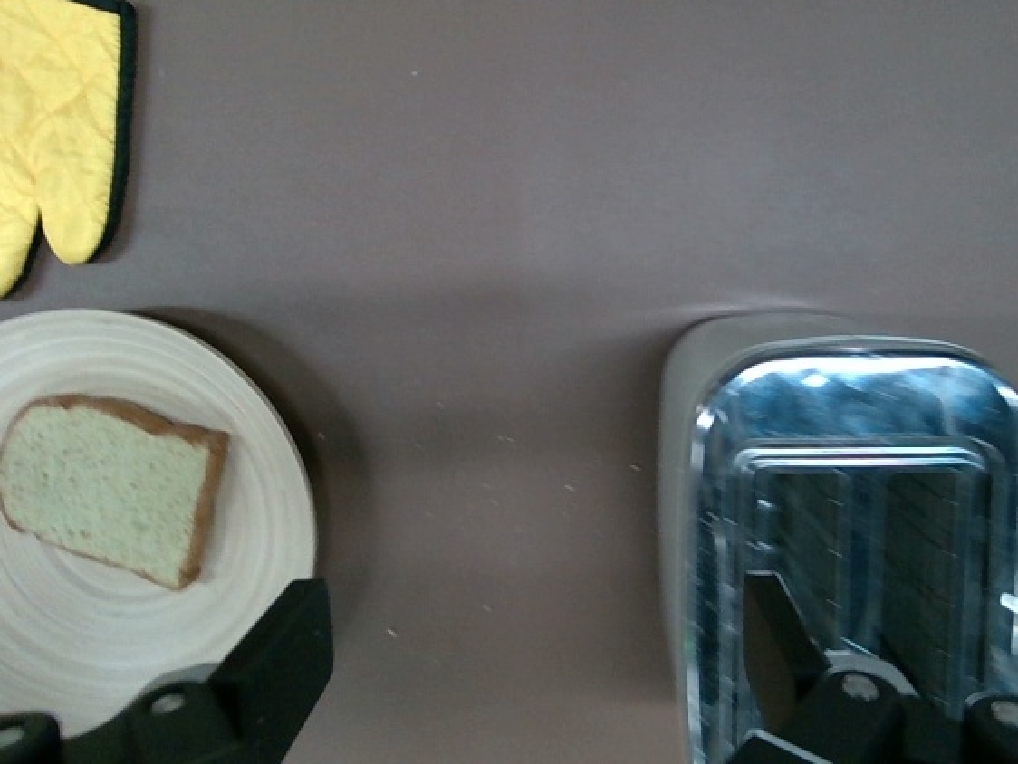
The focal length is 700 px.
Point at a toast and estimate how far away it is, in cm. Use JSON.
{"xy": [109, 484], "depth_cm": 47.6}
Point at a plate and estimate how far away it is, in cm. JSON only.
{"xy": [109, 638], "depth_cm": 50.3}
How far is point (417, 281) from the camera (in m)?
0.488
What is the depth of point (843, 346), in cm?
30.9
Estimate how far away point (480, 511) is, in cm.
50.1
